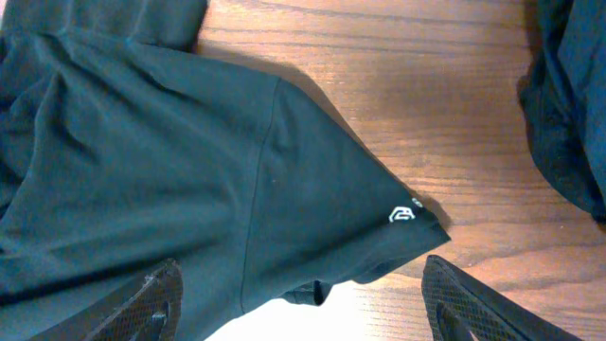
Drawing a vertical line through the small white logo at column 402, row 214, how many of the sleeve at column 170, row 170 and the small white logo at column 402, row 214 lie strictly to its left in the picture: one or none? one
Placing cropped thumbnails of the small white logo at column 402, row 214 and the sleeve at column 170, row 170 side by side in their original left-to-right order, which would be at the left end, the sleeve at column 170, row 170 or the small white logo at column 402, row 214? the sleeve
